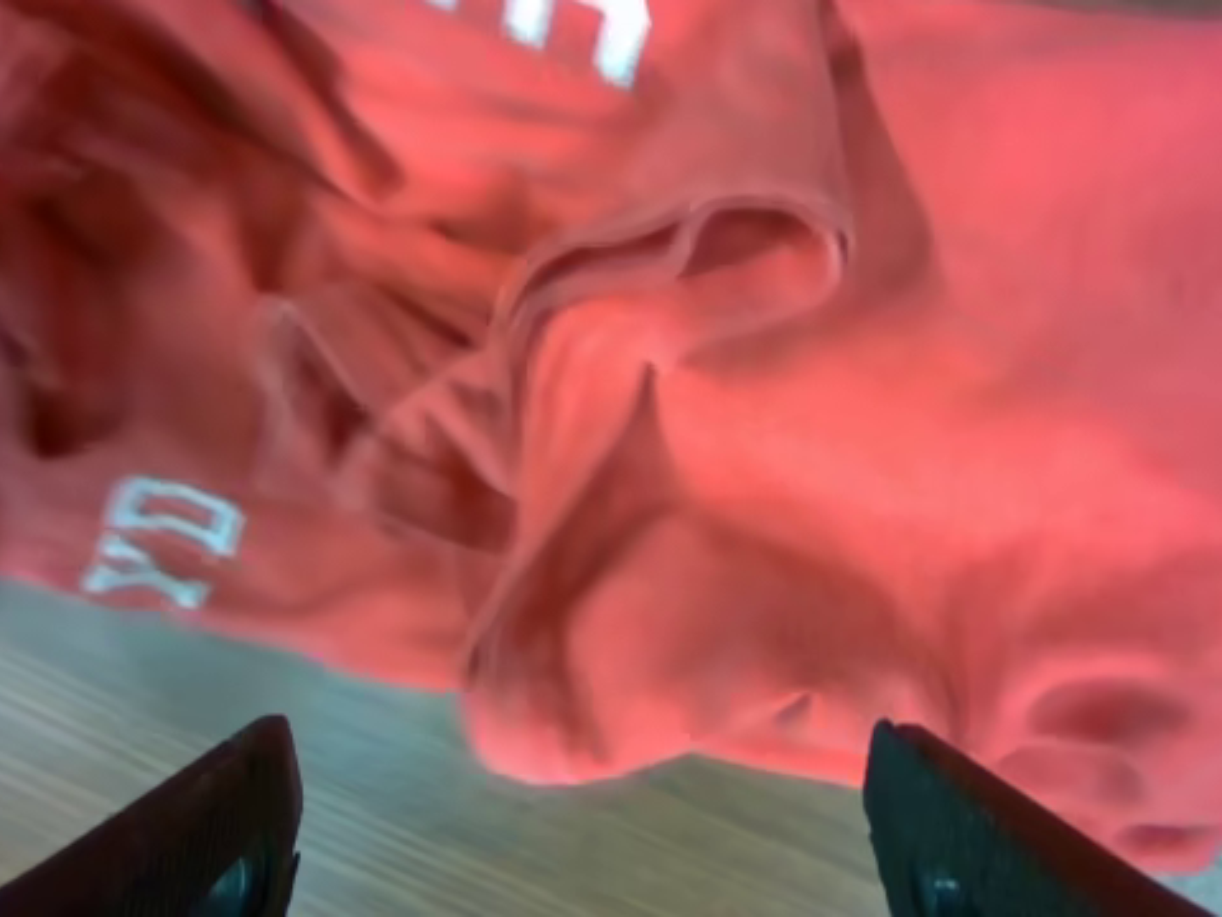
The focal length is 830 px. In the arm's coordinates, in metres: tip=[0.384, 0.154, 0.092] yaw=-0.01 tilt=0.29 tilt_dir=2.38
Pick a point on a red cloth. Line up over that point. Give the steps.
Red cloth: at (729, 378)
Spot straight below the gripper: (691, 527)
Error right in the image ≈ 0.008 m
Error up in the image ≈ 0.033 m
Image right, in the arm's axes = (cos(yaw), sin(yaw)) = (cos(-0.01), sin(-0.01)) = (1.000, -0.010)
Image up, in the arm's axes = (-sin(yaw), cos(yaw)) = (0.010, 1.000)
Move = error right × image right + error up × image up = 0.008 × (1.000, -0.010) + 0.033 × (0.010, 1.000) = (0.008, 0.033) m
New position = tip + move = (0.384, 0.154) + (0.008, 0.033) = (0.392, 0.187) m
Distance to move = √(0.008² + 0.033²) = 0.034 m
Already lined up (within 0.02 m)? 0.034 ≥ 0.02, so no
